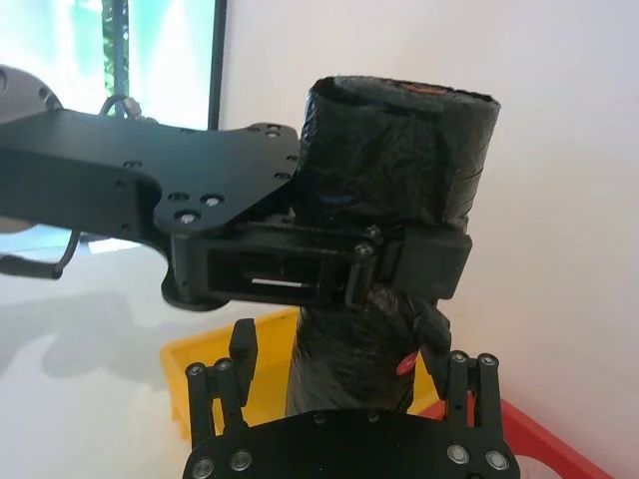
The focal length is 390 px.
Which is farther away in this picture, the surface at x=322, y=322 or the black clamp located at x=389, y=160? The surface at x=322, y=322.
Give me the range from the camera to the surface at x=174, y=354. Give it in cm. 36 centimeters.
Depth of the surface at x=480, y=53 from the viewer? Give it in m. 0.36 meters.
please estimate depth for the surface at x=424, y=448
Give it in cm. 10 centimeters.
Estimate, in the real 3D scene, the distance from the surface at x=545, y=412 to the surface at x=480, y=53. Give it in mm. 341 millimeters.
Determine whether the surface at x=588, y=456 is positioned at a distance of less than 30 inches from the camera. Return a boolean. True
